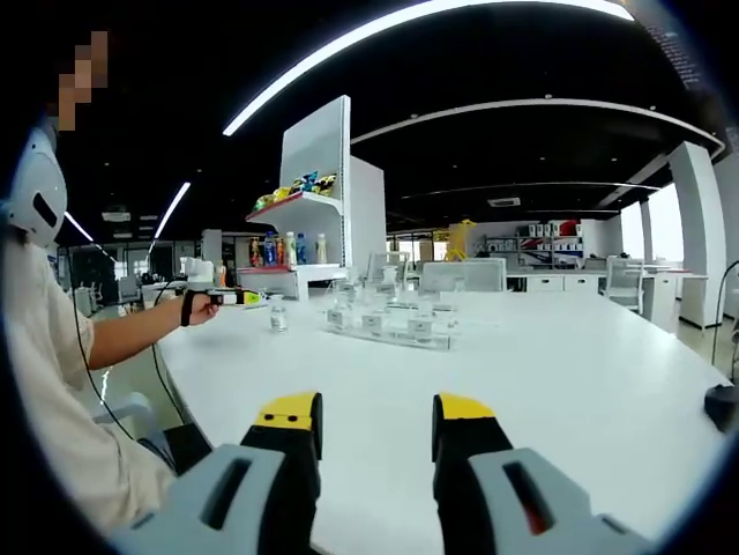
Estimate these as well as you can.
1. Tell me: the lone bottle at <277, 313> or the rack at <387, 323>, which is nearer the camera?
the rack
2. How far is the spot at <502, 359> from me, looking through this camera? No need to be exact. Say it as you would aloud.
thirty-five centimetres
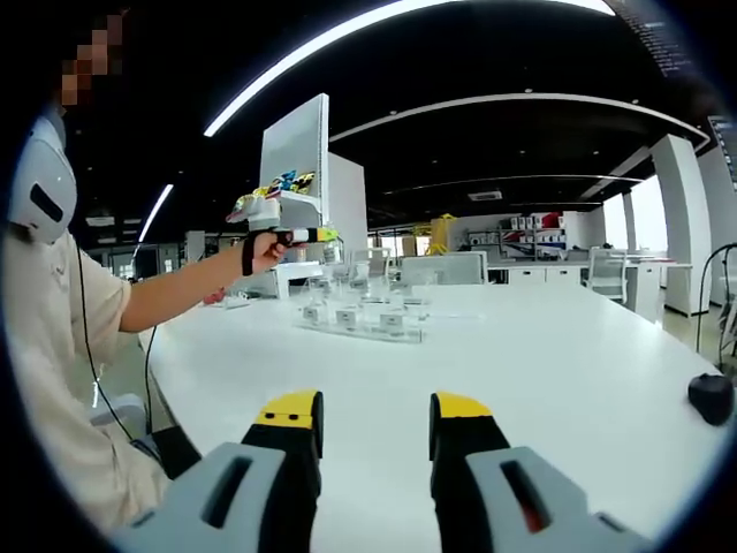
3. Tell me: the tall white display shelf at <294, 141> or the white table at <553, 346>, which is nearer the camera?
the white table
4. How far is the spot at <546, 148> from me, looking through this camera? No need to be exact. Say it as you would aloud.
two hundred eighty-nine centimetres
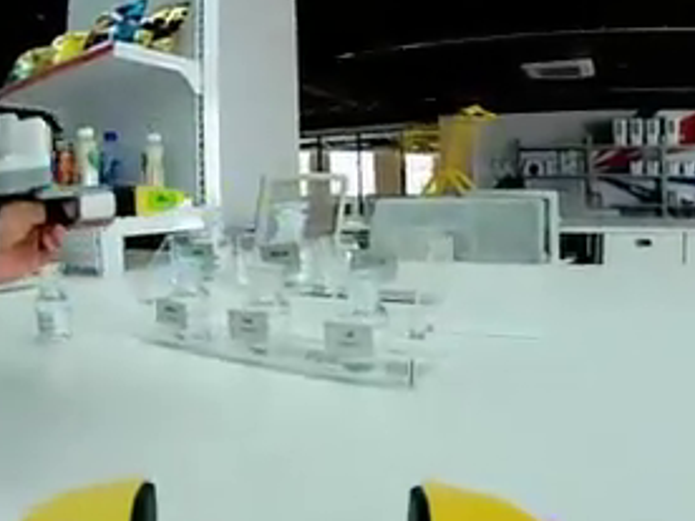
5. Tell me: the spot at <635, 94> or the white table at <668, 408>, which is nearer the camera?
the white table at <668, 408>
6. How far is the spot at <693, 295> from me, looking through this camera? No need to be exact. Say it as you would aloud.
seventy-four centimetres
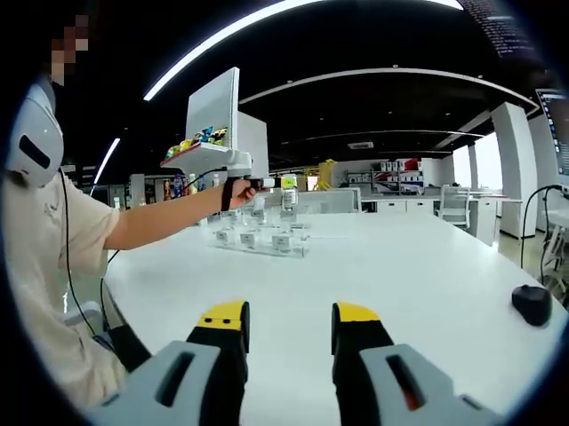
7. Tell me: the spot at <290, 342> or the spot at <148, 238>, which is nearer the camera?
the spot at <290, 342>
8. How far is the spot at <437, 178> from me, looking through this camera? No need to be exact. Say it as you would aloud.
four hundred ten centimetres
